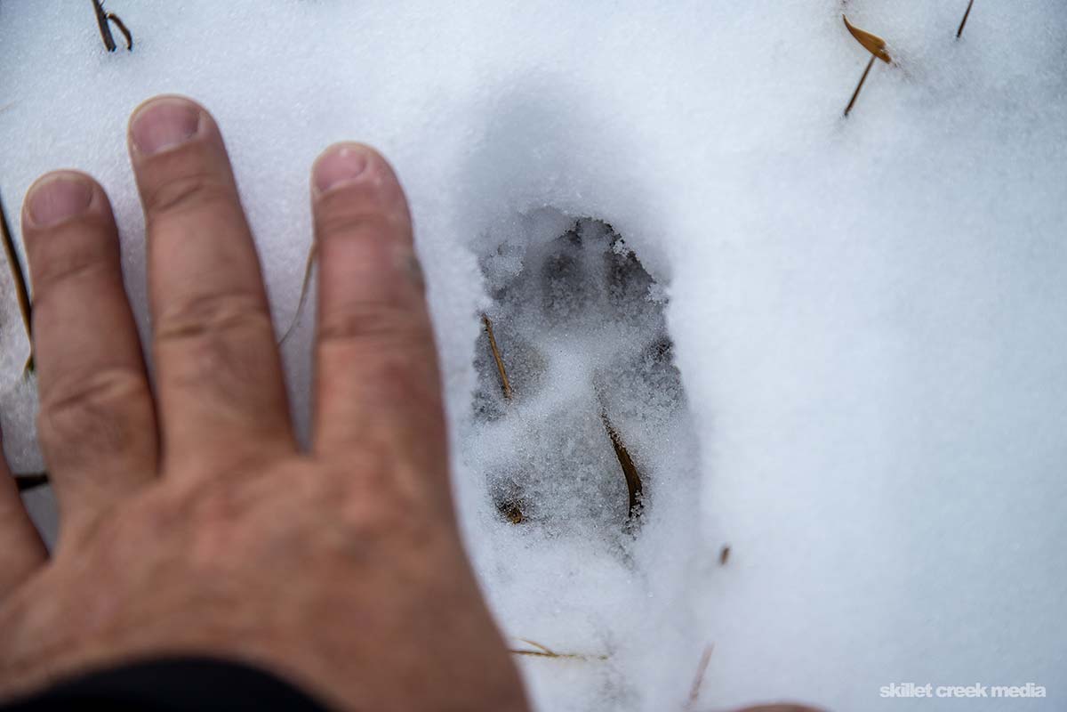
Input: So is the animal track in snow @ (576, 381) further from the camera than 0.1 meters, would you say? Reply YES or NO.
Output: YES
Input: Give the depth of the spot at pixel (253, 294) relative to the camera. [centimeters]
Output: 19.0
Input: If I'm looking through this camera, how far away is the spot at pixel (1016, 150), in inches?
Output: 8.4
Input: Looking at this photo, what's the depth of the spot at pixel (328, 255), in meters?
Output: 0.187
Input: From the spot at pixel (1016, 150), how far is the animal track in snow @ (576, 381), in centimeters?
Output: 11.9
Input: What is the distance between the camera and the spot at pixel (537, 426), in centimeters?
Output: 22.6
